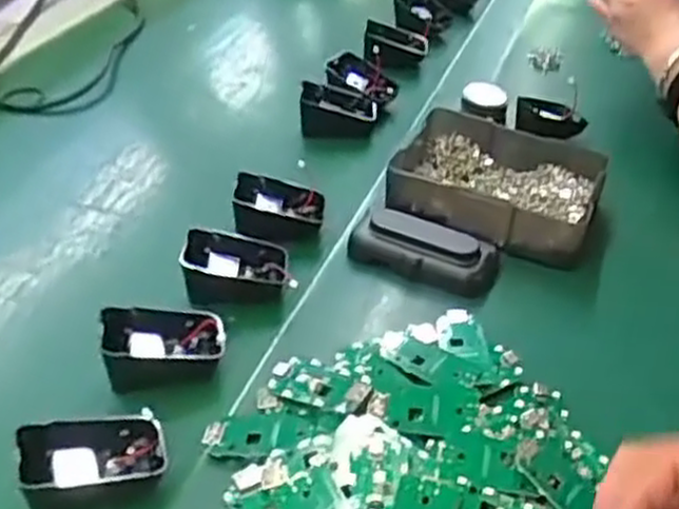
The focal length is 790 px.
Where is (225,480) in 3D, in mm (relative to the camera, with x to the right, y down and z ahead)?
(-60, 121, 440)

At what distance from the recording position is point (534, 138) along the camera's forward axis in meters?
0.661

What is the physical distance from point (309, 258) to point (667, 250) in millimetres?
286

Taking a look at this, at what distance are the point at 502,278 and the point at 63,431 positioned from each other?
299mm

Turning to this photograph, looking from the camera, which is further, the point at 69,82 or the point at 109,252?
the point at 69,82

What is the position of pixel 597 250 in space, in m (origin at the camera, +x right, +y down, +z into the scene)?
(0.201, -0.004, 0.599)

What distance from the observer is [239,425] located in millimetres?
466

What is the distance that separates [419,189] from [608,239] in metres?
0.159

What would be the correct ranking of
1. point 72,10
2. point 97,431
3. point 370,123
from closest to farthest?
point 97,431, point 370,123, point 72,10

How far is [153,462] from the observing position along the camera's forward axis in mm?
450

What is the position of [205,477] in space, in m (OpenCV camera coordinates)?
(-0.070, 0.121, 0.444)

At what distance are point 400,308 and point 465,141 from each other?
20.7 centimetres

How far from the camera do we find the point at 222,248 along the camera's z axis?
1.927ft

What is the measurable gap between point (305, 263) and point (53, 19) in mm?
551

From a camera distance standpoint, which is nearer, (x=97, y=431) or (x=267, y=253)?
(x=97, y=431)

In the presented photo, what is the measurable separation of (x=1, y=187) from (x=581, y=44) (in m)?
0.699

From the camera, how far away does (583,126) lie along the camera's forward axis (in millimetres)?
731

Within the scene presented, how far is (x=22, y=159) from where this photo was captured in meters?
0.794

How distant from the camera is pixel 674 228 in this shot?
0.632 metres

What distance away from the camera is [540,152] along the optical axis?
2.181ft

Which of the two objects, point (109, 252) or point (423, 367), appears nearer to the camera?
point (423, 367)

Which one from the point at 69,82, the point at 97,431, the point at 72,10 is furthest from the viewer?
the point at 72,10

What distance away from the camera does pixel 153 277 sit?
624 mm
